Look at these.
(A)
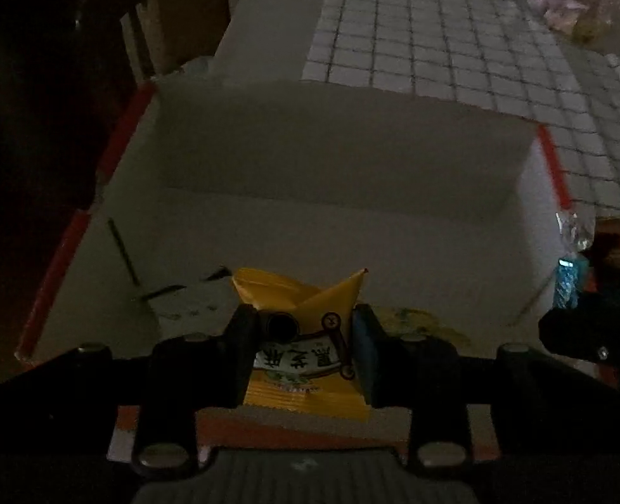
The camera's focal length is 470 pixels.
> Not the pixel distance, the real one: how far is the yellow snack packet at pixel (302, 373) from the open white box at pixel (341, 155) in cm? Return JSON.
{"estimate_cm": 21.9}
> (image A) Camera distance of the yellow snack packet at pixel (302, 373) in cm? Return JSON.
{"estimate_cm": 14.9}
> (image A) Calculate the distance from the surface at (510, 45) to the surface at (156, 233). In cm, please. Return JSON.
{"estimate_cm": 52.6}
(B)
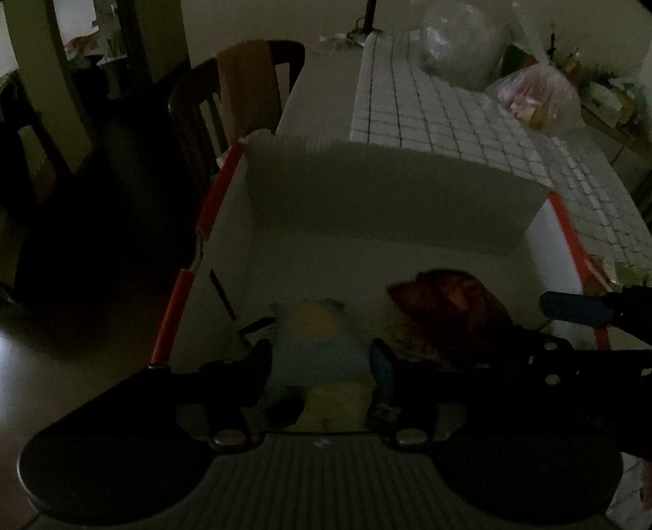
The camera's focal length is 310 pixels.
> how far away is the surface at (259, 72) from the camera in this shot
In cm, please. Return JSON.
{"estimate_cm": 63.9}
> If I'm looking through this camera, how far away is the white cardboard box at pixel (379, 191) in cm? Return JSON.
{"estimate_cm": 25.3}
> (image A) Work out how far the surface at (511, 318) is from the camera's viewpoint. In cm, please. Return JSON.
{"estimate_cm": 32.3}
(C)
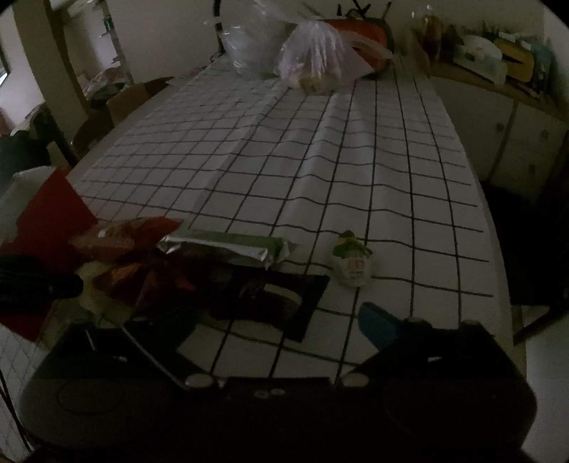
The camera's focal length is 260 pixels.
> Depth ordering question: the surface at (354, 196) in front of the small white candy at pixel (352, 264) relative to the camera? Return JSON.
{"estimate": false}
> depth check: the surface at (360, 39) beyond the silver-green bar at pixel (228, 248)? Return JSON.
{"estimate": true}
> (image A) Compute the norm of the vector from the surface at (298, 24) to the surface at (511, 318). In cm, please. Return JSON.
{"estimate_cm": 44.3}
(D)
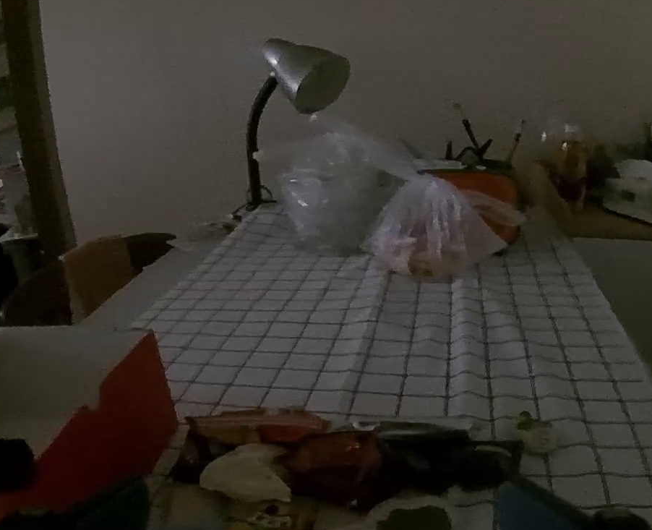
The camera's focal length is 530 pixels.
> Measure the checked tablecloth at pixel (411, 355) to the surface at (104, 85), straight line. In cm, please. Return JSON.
{"estimate_cm": 117.2}
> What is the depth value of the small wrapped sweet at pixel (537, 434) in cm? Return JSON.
{"estimate_cm": 43.1}
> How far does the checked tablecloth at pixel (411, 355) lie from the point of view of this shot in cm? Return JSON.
{"estimate_cm": 61.1}
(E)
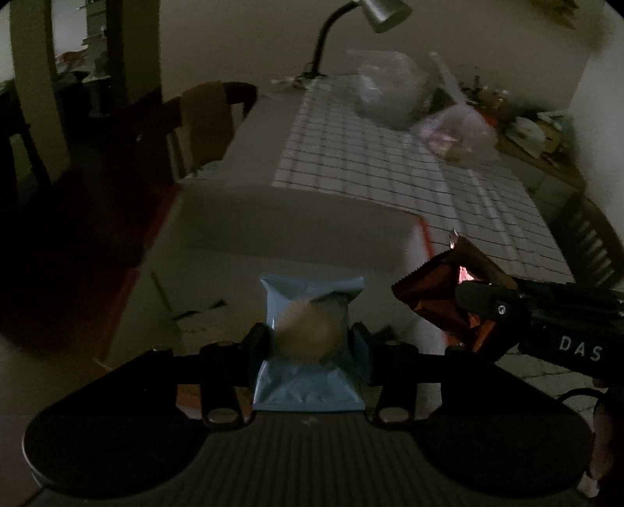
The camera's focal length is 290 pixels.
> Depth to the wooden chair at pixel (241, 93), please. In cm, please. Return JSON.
{"estimate_cm": 75.5}
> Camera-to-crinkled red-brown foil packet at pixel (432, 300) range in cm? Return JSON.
{"estimate_cm": 17.0}
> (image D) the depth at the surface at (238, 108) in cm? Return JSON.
{"estimate_cm": 130.1}
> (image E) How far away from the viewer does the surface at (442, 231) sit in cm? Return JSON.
{"estimate_cm": 47.4}
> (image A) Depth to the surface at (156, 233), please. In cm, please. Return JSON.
{"estimate_cm": 34.3}
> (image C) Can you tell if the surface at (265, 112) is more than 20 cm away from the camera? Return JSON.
{"estimate": true}
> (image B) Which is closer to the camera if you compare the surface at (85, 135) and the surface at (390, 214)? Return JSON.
{"estimate": "surface at (390, 214)"}
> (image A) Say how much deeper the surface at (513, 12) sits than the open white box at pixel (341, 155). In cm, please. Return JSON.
{"estimate_cm": 29.9}
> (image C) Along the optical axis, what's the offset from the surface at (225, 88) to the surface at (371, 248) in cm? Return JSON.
{"estimate_cm": -33.5}
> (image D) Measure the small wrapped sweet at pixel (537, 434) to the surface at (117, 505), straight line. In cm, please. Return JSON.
{"estimate_cm": 41.3}
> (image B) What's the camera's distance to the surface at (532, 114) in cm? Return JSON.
{"estimate_cm": 50.5}
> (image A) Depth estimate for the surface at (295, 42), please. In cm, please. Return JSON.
{"estimate_cm": 53.0}
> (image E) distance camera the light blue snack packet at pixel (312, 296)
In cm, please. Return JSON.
{"estimate_cm": 15.2}
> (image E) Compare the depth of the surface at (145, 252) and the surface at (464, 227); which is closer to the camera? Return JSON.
{"estimate": "surface at (145, 252)"}
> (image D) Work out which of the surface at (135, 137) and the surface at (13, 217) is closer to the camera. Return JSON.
{"estimate": "surface at (135, 137)"}
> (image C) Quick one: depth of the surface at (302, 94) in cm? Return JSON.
{"estimate_cm": 47.7}
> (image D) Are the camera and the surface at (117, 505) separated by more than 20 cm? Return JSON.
{"estimate": false}
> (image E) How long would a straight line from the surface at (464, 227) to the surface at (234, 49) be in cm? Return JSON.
{"estimate_cm": 99.3}
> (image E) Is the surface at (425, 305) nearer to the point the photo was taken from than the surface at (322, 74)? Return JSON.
{"estimate": true}
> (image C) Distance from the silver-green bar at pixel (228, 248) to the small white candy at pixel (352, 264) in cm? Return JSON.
{"estimate_cm": 10.1}
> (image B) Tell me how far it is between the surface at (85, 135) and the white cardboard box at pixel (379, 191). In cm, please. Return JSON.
{"estimate_cm": 208.0}
